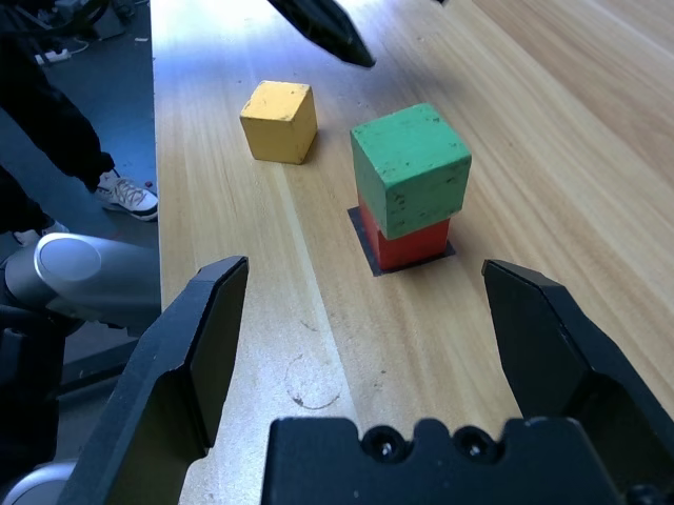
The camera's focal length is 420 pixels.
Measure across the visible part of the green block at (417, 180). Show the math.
True span ~ 5.6 cm
Opposite edges: (392, 113), (434, 223)
Span in the image = sqrt((434 - 392)**2 + (223 - 113)**2) = 118 px
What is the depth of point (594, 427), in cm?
8.0
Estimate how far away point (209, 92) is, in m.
0.374
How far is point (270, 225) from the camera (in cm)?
27.4
